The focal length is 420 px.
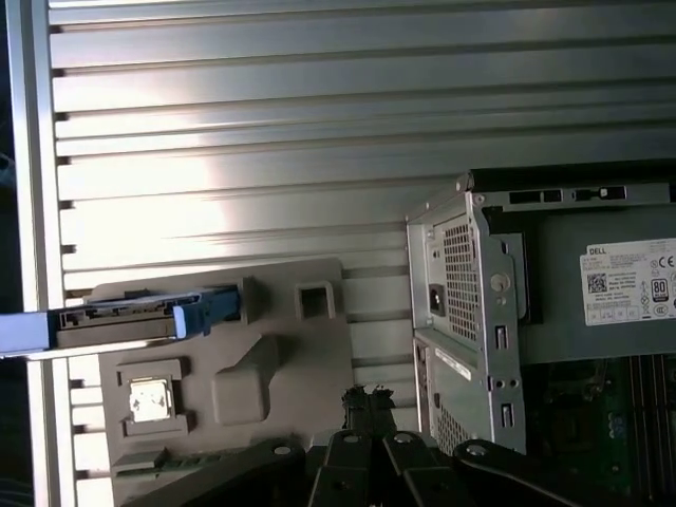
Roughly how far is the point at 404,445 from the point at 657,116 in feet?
1.412

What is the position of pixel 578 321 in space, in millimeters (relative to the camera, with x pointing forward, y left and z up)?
(218, -127, -33)

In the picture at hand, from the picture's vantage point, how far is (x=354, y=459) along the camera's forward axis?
102mm

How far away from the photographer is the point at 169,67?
0.375 m

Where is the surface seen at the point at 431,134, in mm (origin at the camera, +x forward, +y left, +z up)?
(379, -85, 113)

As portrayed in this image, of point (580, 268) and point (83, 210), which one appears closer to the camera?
point (580, 268)

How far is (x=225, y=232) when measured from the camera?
373mm

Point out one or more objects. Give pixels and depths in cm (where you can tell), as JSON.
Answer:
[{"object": "ribbed tabletop", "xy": [265, 158], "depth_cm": 37.5}, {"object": "disk", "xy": [128, 318], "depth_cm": 21.6}, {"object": "grey holder", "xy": [271, 369]}]

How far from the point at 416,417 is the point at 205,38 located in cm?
39.2

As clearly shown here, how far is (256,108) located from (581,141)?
0.300 metres

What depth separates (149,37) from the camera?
37.5cm

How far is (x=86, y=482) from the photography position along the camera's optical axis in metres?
0.363

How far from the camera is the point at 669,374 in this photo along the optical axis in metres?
0.358

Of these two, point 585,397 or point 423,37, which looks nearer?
point 585,397

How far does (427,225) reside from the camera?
349mm

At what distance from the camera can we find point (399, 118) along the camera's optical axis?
379mm

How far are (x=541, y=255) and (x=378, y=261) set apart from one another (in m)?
0.172

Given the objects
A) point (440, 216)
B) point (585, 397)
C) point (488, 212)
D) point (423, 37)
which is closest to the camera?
point (488, 212)
